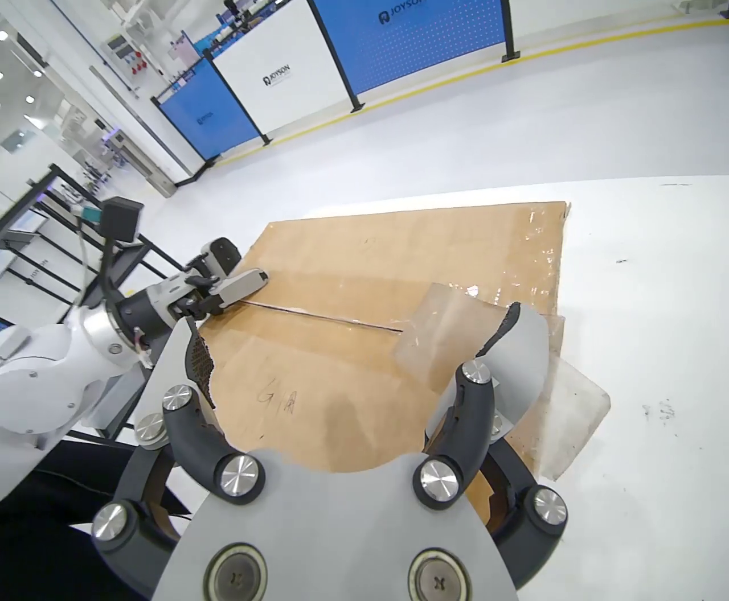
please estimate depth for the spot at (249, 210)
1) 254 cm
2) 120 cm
1
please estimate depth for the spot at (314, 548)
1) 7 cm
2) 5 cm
2
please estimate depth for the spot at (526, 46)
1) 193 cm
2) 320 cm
1
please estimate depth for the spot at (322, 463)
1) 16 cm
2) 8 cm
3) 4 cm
1
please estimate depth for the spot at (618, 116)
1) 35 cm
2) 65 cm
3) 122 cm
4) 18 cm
3
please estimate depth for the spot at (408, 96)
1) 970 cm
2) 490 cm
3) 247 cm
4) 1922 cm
3
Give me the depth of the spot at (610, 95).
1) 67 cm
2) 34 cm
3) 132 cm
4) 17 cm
3
